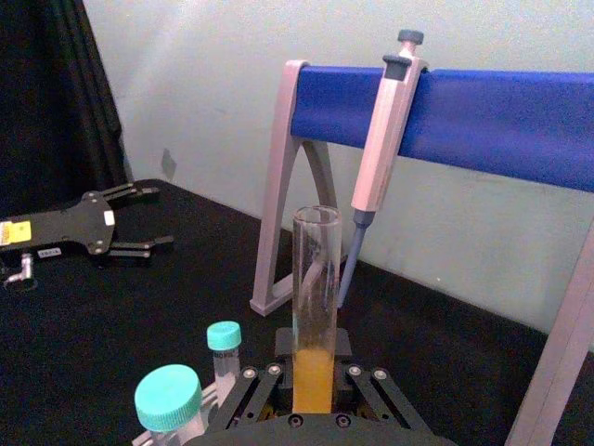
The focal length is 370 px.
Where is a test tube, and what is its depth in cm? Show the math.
Position in the image: (320, 292)
Edges: (293, 309), (336, 310)
Span in pixels = √((336 - 293)² + (310 - 309)²) = 43 px
Actual span ≈ 1.5 cm
Depth = focal length · actual span / span in pixels = 370 · 1.5 / 43 = 12.9 cm
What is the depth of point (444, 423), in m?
0.30
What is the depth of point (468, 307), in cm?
43.0
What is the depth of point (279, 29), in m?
0.49
